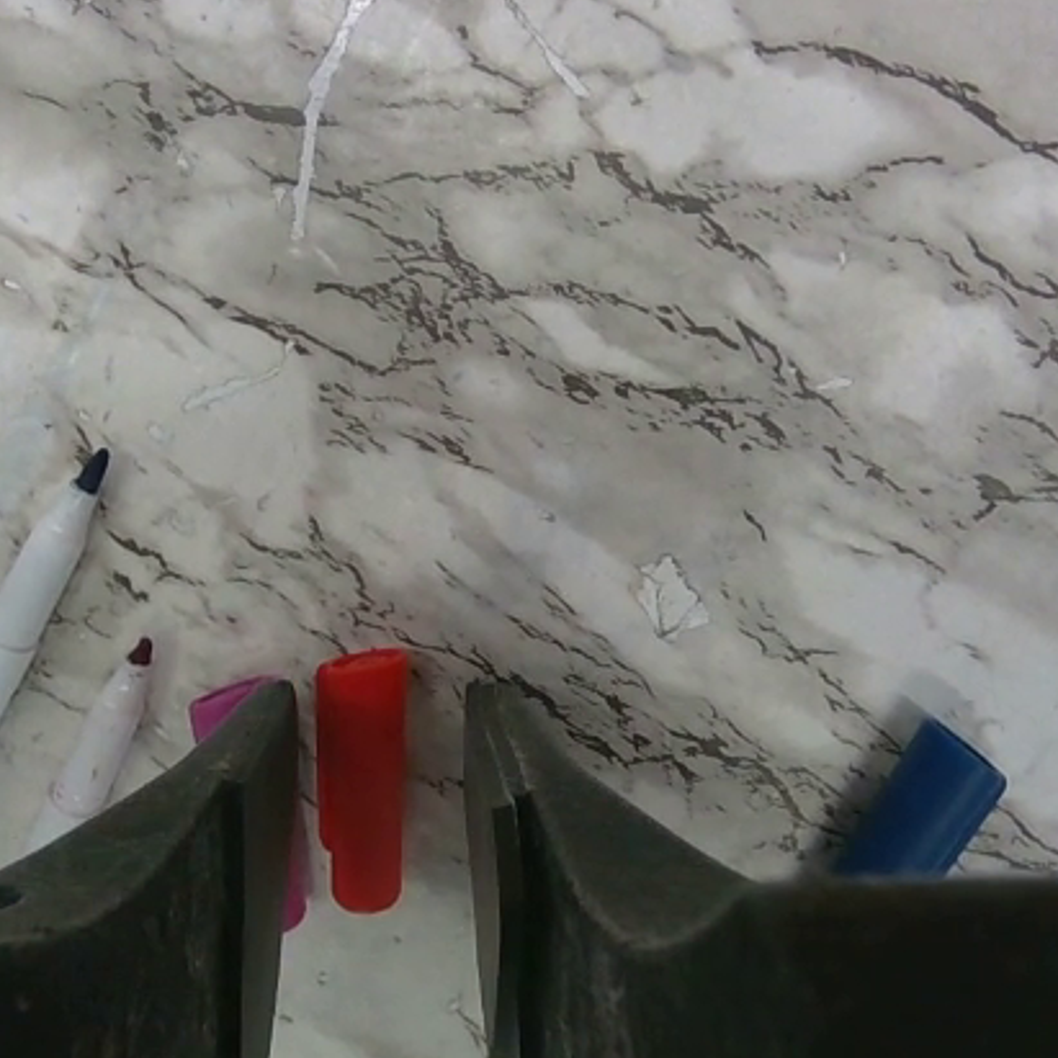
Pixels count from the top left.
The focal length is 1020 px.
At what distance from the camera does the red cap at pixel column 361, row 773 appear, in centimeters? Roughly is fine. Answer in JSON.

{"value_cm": 15}

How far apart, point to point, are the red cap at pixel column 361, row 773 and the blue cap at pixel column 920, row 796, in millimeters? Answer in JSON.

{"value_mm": 77}

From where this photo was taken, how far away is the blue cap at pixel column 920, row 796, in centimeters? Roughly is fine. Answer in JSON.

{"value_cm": 13}

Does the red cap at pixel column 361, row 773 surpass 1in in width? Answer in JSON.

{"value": false}

